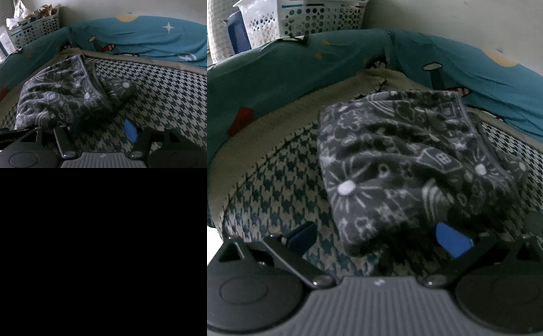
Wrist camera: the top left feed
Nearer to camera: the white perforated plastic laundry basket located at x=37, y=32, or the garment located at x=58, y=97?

The garment.

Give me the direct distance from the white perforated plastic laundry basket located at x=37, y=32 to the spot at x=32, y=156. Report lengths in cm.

68.4 cm.

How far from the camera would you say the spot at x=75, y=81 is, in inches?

11.5 in.

